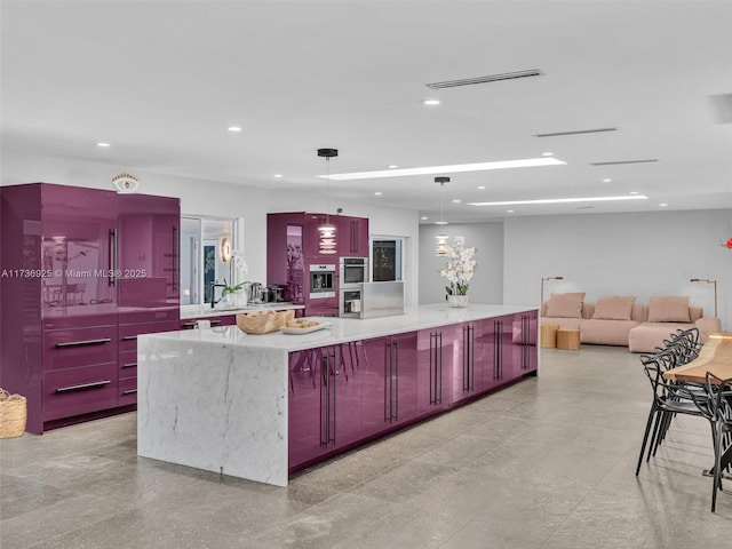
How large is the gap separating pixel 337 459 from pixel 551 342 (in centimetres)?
741

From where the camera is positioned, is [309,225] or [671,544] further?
[309,225]

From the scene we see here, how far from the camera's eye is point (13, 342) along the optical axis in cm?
585

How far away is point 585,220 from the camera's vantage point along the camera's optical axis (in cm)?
1335

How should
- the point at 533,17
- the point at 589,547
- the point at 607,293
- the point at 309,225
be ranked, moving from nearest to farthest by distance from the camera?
1. the point at 533,17
2. the point at 589,547
3. the point at 309,225
4. the point at 607,293

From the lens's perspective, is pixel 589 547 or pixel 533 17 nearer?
pixel 533 17

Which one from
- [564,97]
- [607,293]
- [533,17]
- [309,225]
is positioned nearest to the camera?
[533,17]

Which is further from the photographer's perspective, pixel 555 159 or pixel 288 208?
pixel 288 208

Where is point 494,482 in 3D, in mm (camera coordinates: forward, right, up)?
(4348, 841, -1357)

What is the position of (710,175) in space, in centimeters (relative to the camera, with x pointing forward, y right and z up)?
(759, 393, 113)

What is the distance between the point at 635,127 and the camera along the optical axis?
5.00 meters

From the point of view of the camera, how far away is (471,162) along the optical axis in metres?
6.79

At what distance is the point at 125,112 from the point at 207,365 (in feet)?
5.98

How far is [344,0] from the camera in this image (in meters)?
2.61

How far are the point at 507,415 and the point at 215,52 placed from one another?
14.4 ft

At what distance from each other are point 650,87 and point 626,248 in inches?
380

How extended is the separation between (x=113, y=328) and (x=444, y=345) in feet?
10.2

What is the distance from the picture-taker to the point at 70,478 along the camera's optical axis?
4445 mm

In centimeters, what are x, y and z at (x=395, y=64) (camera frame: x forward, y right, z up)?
(346, 15, 109)

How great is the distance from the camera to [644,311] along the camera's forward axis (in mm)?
12344

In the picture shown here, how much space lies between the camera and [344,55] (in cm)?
332

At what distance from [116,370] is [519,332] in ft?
15.2

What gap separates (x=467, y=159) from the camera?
6.53 m
